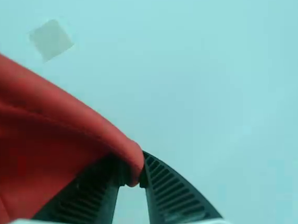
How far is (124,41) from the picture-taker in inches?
15.36

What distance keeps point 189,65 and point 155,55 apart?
0.196ft

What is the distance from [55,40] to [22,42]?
0.171 ft

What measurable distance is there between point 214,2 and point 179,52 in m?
0.10

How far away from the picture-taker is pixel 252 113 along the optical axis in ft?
1.35

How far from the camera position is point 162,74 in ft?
1.30

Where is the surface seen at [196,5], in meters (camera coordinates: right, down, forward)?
(0.079, -0.179, 0.395)

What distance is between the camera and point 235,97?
15.99 inches

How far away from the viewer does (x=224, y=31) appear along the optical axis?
39.9cm

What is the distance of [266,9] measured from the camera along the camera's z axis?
0.40 m

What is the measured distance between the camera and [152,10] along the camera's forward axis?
39.1 centimetres

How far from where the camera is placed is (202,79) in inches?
15.76

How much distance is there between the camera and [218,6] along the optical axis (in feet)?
1.31

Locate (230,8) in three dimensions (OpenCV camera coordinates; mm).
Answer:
(140, -176, 401)

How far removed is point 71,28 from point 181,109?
0.23 meters

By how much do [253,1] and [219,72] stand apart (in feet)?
0.44

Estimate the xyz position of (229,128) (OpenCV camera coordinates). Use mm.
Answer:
(140, 28, 409)

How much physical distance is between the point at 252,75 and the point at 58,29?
1.097ft
